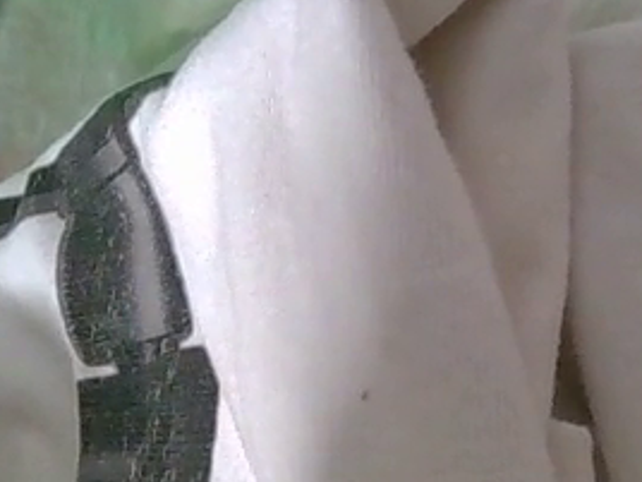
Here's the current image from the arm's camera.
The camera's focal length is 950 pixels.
1. Which is the closer of the two, the surface at (355, 432) or the surface at (609, 8)?
the surface at (355, 432)
2. Give me the depth of the surface at (267, 29).
approximately 9.1 centimeters
3. What's the depth to the surface at (365, 133)?
approximately 8.0 centimeters
4. What is the depth value of the surface at (451, 22)?
approximately 9.0 centimeters
5. What's the distance between the surface at (451, 22) and the surface at (240, 70)?
approximately 2.1 centimeters
6. the camera and the surface at (240, 70) more than 20 centimeters apart?
no
